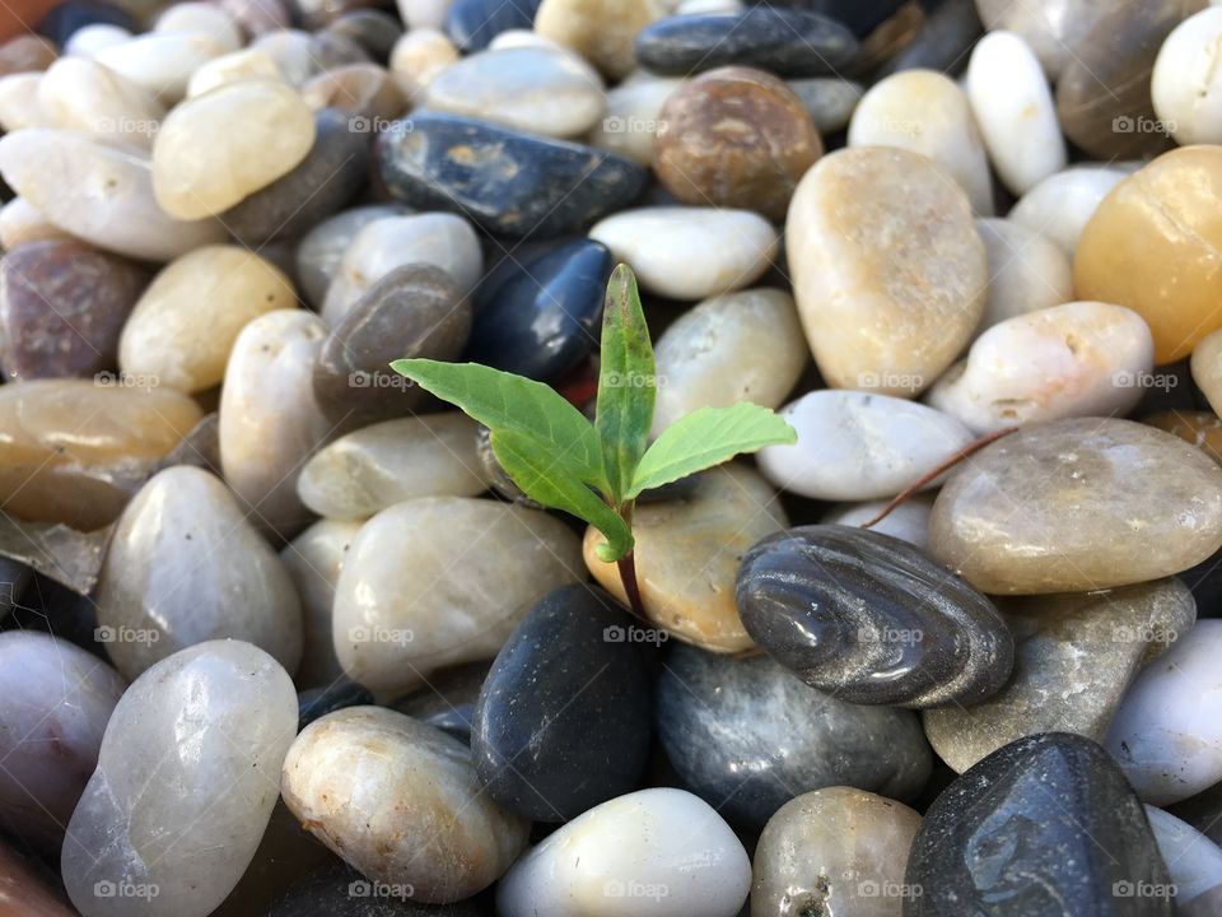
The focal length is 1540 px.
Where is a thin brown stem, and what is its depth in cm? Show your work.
Location: (936, 473)
Edges: (861, 526), (1016, 427)
Apparent size = √((1016 - 861)² + (526 - 427)²) = 184 px
Physical size ≈ 2.5 cm
Distance = focal length · physical size / apparent size = 1540 · 2.5 / 184 = 20.9 cm
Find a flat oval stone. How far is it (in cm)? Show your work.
Location: (775, 738)
Edges: (656, 712), (928, 768)
Apparent size = √((928 - 656)² + (768 - 712)²) = 278 px
Physical size ≈ 3.6 cm
Distance = focal length · physical size / apparent size = 1540 · 3.6 / 278 = 19.9 cm
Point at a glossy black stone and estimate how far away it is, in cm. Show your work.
Location: (502, 175)
Edges: (377, 154), (634, 195)
Apparent size = √((634 - 377)² + (195 - 154)²) = 260 px
Physical size ≈ 4.2 cm
Distance = focal length · physical size / apparent size = 1540 · 4.2 / 260 = 24.9 cm
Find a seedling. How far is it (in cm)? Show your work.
Location: (601, 445)
Edges: (391, 364), (796, 441)
Apparent size = √((796 - 391)² + (441 - 364)²) = 412 px
Physical size ≈ 5.0 cm
Distance = focal length · physical size / apparent size = 1540 · 5.0 / 412 = 18.7 cm
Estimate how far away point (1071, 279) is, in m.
0.233
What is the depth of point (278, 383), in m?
0.235
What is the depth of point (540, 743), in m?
0.191
